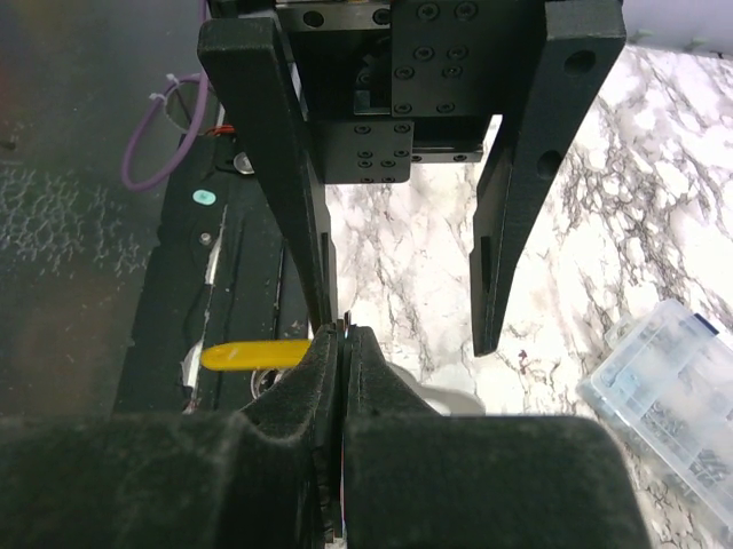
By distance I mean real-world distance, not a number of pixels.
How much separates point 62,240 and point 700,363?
620 mm

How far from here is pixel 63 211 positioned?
435 millimetres

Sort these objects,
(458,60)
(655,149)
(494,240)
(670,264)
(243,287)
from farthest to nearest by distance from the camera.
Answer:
(655,149), (670,264), (243,287), (494,240), (458,60)

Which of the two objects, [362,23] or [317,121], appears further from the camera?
[317,121]

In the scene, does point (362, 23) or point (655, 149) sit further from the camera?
point (655, 149)

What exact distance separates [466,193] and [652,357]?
0.250m

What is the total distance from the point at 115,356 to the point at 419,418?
1.369ft

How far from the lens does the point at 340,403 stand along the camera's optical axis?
89mm

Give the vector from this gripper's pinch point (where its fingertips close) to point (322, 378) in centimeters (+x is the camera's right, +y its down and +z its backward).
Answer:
(-0.4, 0.2, 5.3)

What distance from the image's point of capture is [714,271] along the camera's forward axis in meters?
0.513

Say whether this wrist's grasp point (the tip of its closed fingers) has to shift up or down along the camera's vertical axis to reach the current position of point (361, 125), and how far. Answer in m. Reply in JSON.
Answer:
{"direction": "up", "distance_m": 0.076}

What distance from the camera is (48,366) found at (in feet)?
1.214

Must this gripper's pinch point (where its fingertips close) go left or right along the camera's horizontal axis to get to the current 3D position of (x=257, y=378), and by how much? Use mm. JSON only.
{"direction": "left", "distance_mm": 93}

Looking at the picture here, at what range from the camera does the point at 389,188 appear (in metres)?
0.504

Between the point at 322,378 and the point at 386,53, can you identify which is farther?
the point at 386,53

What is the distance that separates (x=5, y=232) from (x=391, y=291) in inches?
14.56

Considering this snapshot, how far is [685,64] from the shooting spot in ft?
2.262

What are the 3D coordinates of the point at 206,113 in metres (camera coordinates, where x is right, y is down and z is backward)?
(-0.190, -0.191, -0.519)

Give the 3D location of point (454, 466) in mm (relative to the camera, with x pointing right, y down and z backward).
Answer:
(6, 13, -30)

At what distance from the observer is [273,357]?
0.158m

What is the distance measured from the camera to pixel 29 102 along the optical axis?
0.487 m

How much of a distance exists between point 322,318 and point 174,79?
0.482 metres

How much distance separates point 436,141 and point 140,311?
32.8 cm

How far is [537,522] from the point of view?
1.09 inches

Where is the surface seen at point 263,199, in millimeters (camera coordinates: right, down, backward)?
(-112, -83, -475)

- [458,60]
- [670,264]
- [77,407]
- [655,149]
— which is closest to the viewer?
[458,60]

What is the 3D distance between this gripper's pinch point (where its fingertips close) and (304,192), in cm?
5.0
